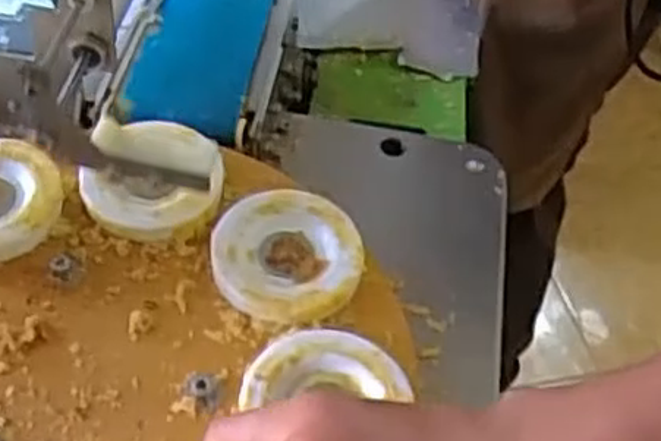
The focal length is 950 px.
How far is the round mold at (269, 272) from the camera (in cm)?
63.3
